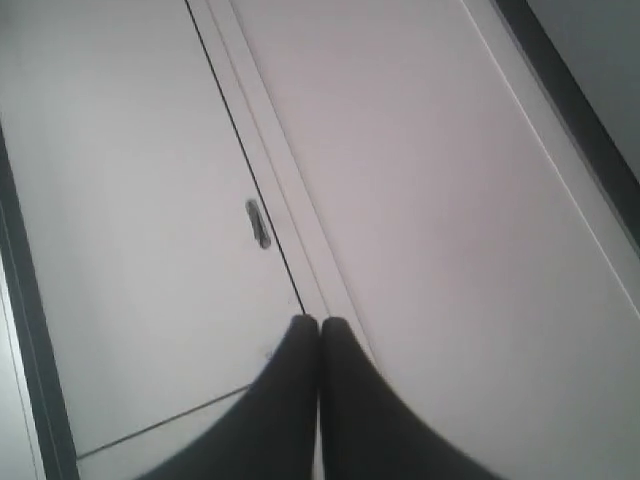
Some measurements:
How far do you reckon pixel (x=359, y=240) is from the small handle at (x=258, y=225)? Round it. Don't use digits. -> Twenty-nine centimetres.
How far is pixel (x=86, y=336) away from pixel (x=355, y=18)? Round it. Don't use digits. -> One hundred twenty-four centimetres.
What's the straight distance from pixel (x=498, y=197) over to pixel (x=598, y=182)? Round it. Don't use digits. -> Twenty-four centimetres.
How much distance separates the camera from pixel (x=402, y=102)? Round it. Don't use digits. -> One hundred thirty-seven centimetres.
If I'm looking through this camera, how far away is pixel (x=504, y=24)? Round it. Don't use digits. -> One hundred thirty-seven centimetres.
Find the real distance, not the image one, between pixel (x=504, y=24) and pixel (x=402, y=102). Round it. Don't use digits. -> Thirty-five centimetres.
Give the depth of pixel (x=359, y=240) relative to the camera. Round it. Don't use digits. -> One hundred thirty-two centimetres.
